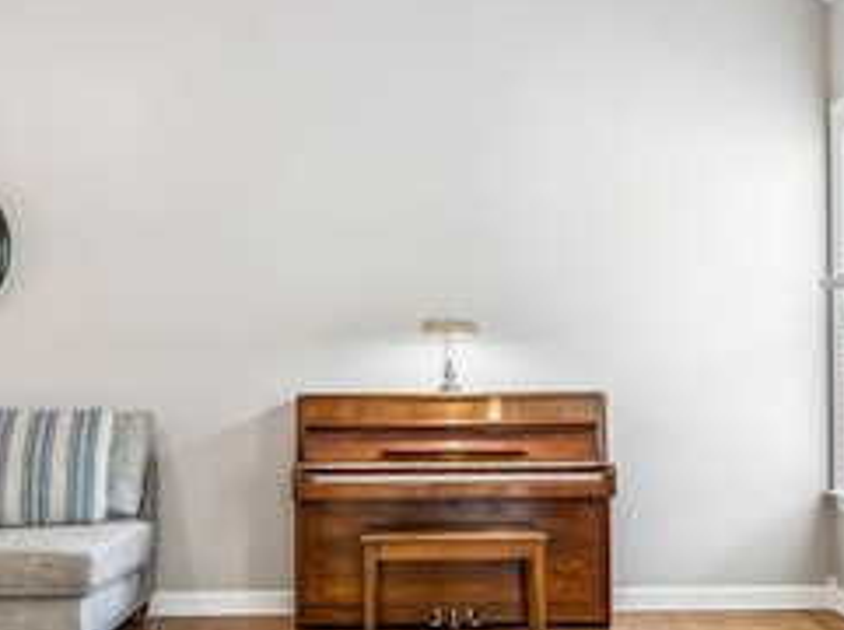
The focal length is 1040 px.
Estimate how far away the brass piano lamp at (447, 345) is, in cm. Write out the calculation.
Edge pixels: (450, 315), (450, 393)
Physical size: about 32.3 cm
Size in pixels = 393 - 315 = 78 px
Depth = focal length * physical size / size in pixels = 1040 * 32.3 / 78 = 430.7 cm
